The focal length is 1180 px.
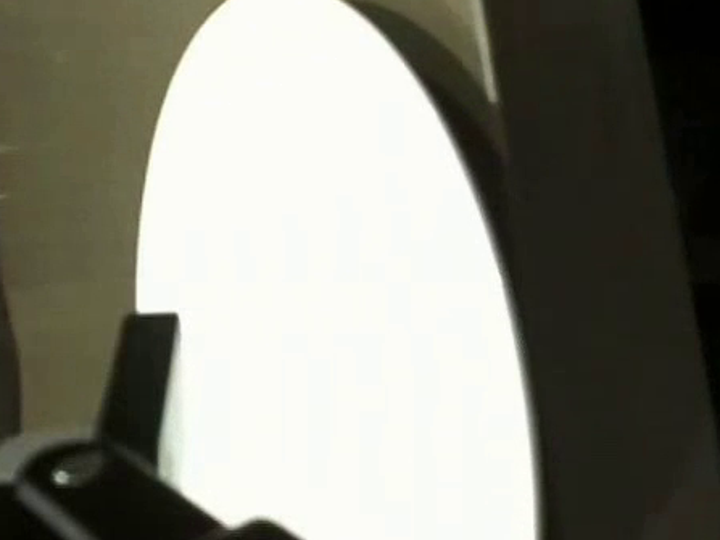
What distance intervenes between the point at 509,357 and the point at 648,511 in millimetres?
41

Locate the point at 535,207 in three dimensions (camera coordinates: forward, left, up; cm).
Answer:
(22.7, -3.3, 1.2)

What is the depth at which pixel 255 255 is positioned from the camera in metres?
0.330

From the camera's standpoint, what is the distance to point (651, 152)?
24.1cm

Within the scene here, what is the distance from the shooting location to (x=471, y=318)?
0.234m

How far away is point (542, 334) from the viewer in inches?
8.82

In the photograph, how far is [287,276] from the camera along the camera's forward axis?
1.033ft

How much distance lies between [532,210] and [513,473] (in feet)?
0.164

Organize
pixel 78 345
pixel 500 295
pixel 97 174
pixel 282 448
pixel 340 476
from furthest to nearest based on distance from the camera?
pixel 78 345 → pixel 97 174 → pixel 282 448 → pixel 340 476 → pixel 500 295

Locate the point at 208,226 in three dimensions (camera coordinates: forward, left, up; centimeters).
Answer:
(34.8, 4.5, 1.3)

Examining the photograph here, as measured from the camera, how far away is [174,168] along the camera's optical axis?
0.346 meters

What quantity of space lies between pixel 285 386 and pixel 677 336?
12.1 cm

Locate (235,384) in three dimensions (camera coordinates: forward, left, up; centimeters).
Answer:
(35.5, 3.8, -3.4)

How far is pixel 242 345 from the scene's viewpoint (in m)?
0.346

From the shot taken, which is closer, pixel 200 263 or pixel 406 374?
pixel 406 374

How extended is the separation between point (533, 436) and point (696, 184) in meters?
0.169

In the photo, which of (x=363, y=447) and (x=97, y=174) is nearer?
(x=363, y=447)

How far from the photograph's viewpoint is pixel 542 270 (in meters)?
0.226

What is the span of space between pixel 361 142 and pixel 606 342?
0.073 metres

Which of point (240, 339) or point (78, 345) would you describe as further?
point (78, 345)

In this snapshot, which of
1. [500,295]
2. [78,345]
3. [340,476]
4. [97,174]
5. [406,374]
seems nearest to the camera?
[500,295]

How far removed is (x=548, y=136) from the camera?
9.06 inches

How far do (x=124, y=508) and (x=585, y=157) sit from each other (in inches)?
5.78
